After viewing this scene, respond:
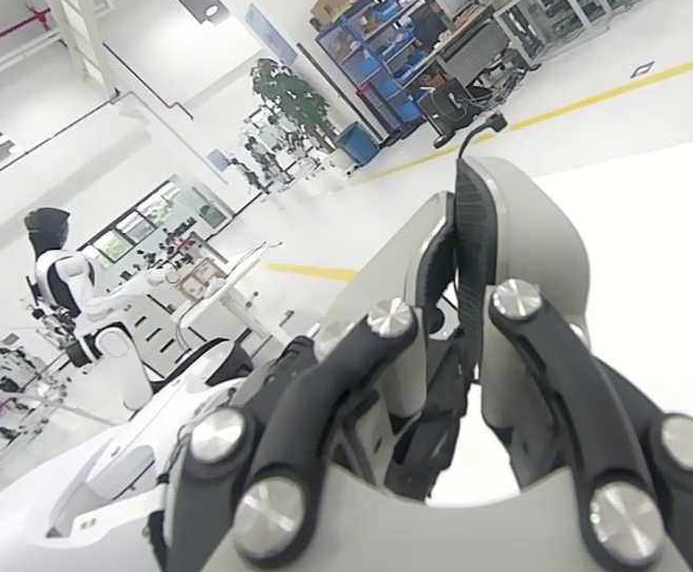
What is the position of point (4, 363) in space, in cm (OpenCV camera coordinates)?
(-324.0, 61.9, 582.4)

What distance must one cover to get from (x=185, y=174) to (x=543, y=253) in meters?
7.558

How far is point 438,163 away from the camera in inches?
145.46

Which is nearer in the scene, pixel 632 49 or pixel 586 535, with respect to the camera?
pixel 586 535

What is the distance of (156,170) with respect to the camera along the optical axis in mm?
7188

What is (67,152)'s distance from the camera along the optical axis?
22.846 ft

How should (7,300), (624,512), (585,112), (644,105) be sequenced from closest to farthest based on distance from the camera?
(624,512), (644,105), (585,112), (7,300)

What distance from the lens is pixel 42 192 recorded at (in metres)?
6.871

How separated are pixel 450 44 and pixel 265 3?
1945mm

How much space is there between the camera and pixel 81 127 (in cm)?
699.7

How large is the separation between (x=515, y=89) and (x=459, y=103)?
538 mm

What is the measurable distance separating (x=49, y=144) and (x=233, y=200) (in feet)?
7.710

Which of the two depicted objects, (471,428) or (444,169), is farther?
(444,169)

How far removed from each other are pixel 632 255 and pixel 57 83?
8.351 meters

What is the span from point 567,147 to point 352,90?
2984mm

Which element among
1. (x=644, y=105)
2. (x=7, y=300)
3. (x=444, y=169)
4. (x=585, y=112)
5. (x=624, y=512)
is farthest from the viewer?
(x=7, y=300)

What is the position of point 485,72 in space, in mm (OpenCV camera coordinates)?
(1324, -2036, 4008)

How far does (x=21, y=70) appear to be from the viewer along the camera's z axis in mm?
7019

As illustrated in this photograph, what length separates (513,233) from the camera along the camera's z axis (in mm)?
100

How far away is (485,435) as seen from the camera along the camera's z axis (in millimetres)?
467

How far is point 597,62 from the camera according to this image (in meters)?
2.756

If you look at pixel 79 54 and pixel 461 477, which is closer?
pixel 461 477

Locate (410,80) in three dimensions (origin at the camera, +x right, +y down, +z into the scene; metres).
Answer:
(0.646, -2.088, 4.411)
